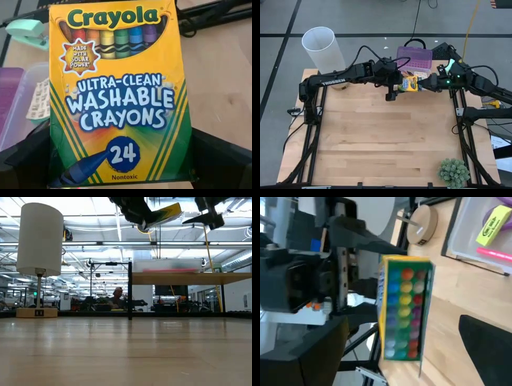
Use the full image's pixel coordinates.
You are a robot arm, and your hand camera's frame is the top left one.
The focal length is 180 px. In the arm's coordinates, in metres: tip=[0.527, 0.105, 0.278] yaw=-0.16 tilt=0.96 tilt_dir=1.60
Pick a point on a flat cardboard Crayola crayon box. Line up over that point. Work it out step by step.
Flat cardboard Crayola crayon box: pixel (117, 92)
Spot straight below the gripper: (118, 130)
Gap right in the image ≈ 0.006 m
Gap up in the image ≈ 0.007 m
Image right, in the arm's axes = (cos(yaw), sin(yaw)) = (cos(-0.16), sin(-0.16)) = (0.987, -0.159)
Image up, in the arm's axes = (-sin(yaw), cos(yaw)) = (0.159, 0.987)
Move = gap right × image right + gap up × image up = 0.006 × (0.987, -0.159) + 0.007 × (0.159, 0.987) = (0.007, 0.006) m
New position = tip + move = (0.527, 0.105) + (0.007, 0.006) = (0.534, 0.111) m
Length of the move = √(0.007² + 0.006²) = 0.009 m
Lined up already (within 0.02 m)? 0.009 < 0.02, so yes
